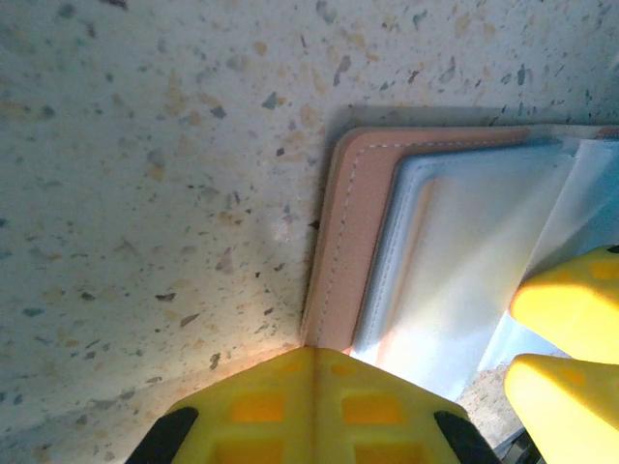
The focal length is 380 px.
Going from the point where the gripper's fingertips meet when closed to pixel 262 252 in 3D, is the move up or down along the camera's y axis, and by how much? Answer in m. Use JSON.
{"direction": "up", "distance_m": 0.030}

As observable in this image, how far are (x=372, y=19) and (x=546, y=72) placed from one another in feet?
0.201

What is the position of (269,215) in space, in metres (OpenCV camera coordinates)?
(-0.007, -0.003, 0.069)

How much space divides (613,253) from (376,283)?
0.102m

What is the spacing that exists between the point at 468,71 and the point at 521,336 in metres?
0.133

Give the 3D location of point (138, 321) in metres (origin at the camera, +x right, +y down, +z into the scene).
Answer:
(-0.029, 0.016, 0.065)

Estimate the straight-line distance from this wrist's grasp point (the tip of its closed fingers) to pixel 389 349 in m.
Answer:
0.024

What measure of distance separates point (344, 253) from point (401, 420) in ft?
0.109

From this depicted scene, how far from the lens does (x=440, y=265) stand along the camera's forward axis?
9.9 centimetres

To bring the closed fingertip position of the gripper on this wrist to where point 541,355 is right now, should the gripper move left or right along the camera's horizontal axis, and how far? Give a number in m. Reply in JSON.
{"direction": "right", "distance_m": 0.064}

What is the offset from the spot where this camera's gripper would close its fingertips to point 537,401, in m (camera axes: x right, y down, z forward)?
(0.060, 0.012, 0.007)

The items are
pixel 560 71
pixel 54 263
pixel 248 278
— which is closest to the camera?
pixel 54 263

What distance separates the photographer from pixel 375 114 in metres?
0.072

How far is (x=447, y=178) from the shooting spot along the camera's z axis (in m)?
0.083

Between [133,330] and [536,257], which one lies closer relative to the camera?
[133,330]

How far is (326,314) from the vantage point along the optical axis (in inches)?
3.42

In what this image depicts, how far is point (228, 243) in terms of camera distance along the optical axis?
0.067 metres

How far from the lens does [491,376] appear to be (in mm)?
198

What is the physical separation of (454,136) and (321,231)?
3.5 cm

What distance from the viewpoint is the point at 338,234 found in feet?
0.251

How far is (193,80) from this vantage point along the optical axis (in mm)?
51

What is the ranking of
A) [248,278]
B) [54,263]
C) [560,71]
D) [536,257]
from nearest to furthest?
[54,263] < [248,278] < [560,71] < [536,257]

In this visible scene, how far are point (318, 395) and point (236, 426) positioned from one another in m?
0.016

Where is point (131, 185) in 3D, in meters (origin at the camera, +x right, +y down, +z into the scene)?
(-0.025, -0.007, 0.053)

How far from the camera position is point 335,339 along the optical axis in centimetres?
9.3

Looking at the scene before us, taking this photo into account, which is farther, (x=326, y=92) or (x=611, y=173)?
(x=611, y=173)

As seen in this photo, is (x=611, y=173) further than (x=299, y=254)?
Yes
